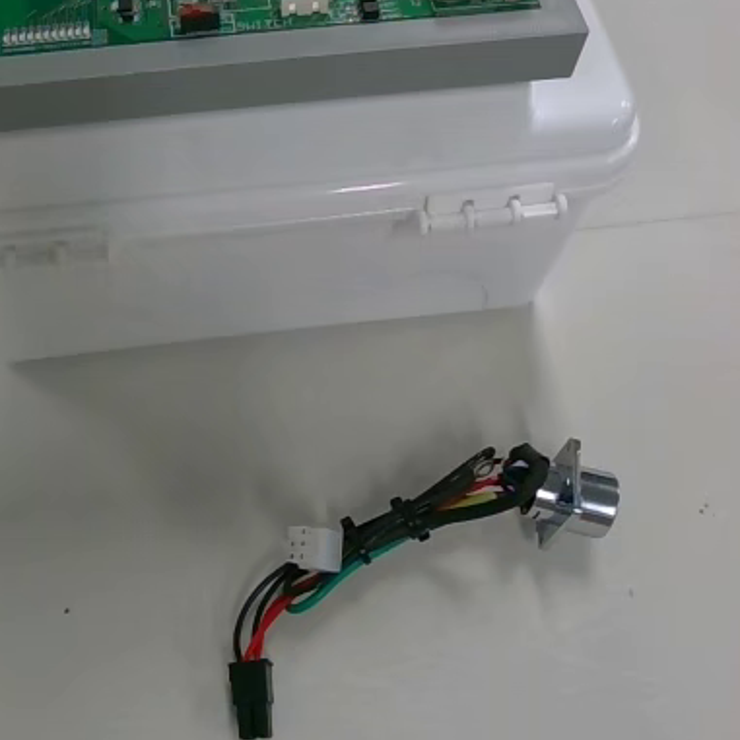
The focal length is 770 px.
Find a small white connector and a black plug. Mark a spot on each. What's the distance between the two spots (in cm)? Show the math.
Small white connector: pixel (305, 546), depth ≈ 26.4 cm
Black plug: pixel (253, 698), depth ≈ 26.4 cm
Difference across the image ≈ 5.6 cm
Depth difference = 26.4 − 26.4 = 0.0 cm
Total distance = √(difference across the image² + depth difference²) = √(5.6² + 0.0²) = 5.6 cm
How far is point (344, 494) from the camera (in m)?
0.308
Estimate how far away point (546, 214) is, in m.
0.250
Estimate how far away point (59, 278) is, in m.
0.266
